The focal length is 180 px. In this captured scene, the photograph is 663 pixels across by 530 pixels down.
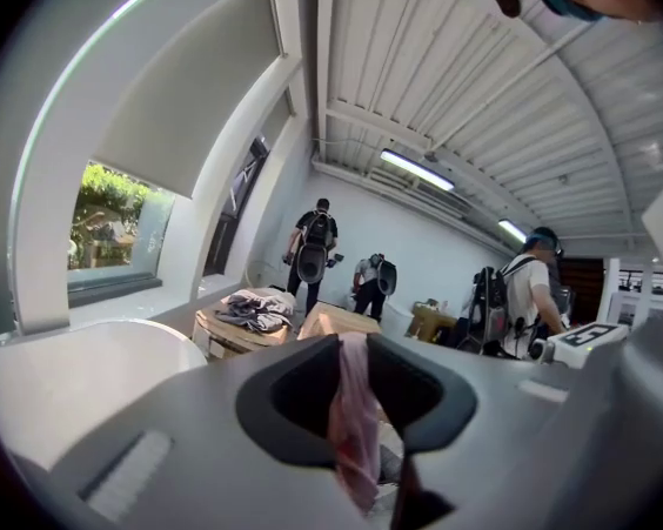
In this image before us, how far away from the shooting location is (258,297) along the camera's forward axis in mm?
1097

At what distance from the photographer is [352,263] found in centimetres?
342.9

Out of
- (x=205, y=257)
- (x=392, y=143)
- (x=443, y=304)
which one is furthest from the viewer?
(x=443, y=304)

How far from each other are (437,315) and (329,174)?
3.367 metres

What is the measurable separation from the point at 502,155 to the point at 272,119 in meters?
2.708

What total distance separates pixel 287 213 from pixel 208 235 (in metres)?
1.921

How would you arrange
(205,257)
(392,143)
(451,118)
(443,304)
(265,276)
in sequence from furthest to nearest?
1. (443,304)
2. (265,276)
3. (392,143)
4. (451,118)
5. (205,257)

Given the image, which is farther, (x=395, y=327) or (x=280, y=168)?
(x=395, y=327)

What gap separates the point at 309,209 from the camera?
10.826 feet

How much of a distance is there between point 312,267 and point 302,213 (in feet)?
5.548

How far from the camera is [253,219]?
6.085 feet

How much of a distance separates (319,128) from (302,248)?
5.616 ft

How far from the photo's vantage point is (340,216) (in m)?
3.345

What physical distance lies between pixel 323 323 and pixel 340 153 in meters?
3.001

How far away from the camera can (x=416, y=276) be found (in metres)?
3.479

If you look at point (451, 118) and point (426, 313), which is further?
point (426, 313)

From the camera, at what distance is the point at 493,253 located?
11.458 feet

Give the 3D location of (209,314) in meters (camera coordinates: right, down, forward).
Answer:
(-0.671, 0.279, 0.875)

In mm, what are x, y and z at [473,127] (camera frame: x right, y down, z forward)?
(1523, -1490, 1234)

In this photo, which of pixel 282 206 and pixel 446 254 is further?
pixel 446 254

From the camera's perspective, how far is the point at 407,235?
341.4 cm

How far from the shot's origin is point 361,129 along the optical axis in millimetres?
2070

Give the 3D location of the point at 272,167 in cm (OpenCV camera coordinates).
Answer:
(-69.8, -110.3, 181.2)
